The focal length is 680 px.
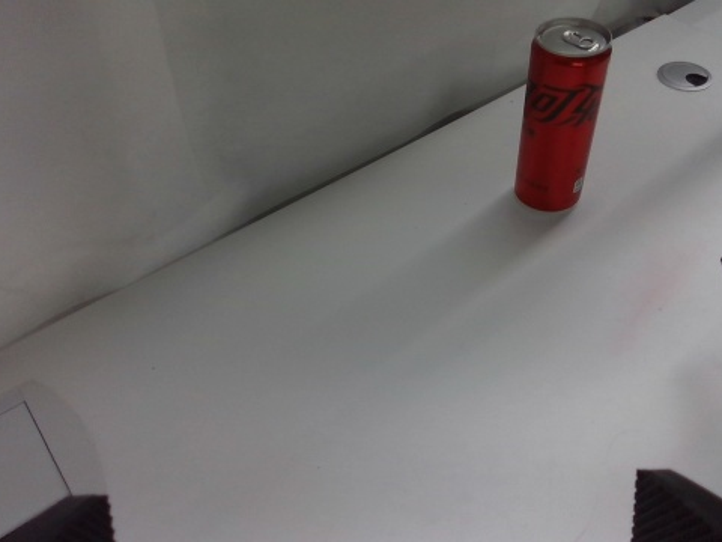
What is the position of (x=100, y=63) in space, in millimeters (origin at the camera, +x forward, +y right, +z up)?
(403, -148, 118)

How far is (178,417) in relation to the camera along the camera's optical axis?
44.6 centimetres

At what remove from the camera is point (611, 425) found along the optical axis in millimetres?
403

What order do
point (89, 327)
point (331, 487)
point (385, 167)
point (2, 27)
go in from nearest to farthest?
point (2, 27) → point (331, 487) → point (89, 327) → point (385, 167)

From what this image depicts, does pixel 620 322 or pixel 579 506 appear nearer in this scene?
pixel 579 506

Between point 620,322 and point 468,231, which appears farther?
point 468,231

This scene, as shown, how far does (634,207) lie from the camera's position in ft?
1.661

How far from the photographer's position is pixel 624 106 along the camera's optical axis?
0.583 metres

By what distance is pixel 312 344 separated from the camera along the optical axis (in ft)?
1.537

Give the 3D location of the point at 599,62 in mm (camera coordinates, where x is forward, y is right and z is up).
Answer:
(441, 156, 137)

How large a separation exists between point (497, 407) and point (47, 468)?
27.9 centimetres

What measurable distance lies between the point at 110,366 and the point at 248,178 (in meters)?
0.171

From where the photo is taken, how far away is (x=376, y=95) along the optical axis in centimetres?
57.4

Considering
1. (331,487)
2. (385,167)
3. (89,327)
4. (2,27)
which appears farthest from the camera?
(385,167)

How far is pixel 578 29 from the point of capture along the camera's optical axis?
0.458 m

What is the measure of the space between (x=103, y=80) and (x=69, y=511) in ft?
1.176

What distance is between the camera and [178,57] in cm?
43.3

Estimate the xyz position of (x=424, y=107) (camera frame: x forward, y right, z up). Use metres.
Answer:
(0.622, 0.059, 0.150)

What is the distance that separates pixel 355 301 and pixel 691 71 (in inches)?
15.25

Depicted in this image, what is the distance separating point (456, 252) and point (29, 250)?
285mm

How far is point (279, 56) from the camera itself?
1.590 ft

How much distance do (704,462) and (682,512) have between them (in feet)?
1.097

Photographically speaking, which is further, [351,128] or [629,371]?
[351,128]
